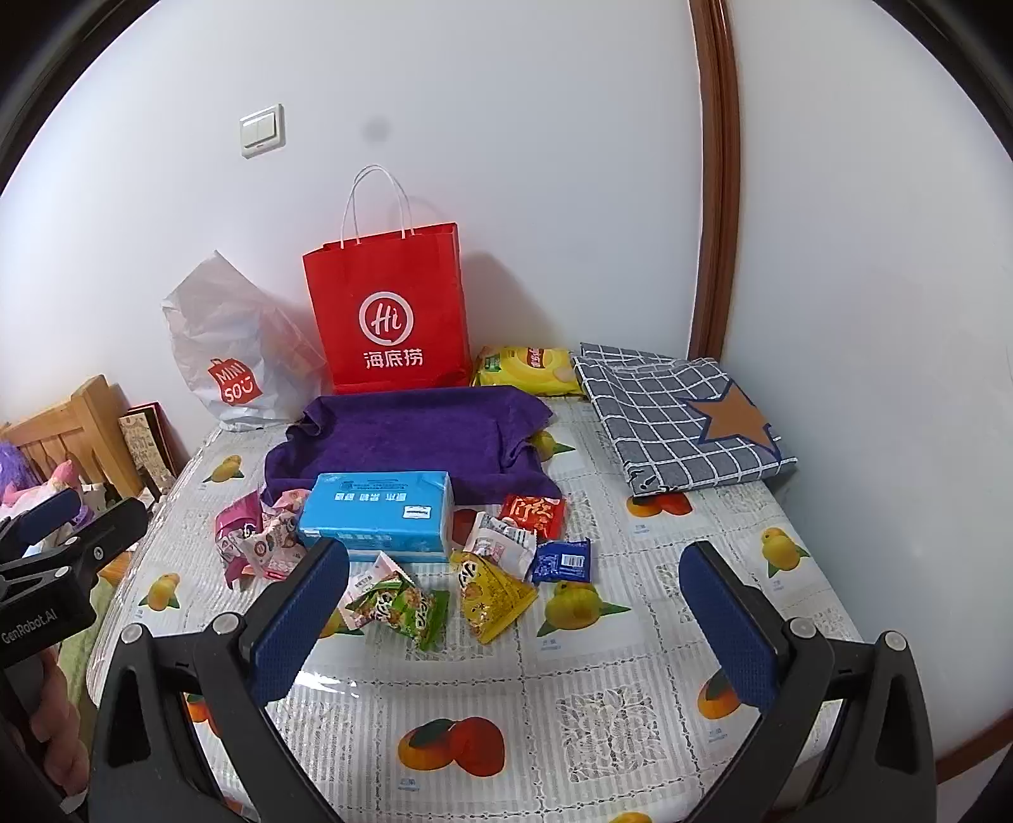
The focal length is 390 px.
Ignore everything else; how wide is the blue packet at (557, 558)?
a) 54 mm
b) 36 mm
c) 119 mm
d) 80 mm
a
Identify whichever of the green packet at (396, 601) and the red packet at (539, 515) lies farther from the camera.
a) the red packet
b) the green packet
a
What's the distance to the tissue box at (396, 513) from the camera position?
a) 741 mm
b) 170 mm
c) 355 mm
c
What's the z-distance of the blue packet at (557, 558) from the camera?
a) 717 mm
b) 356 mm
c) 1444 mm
b
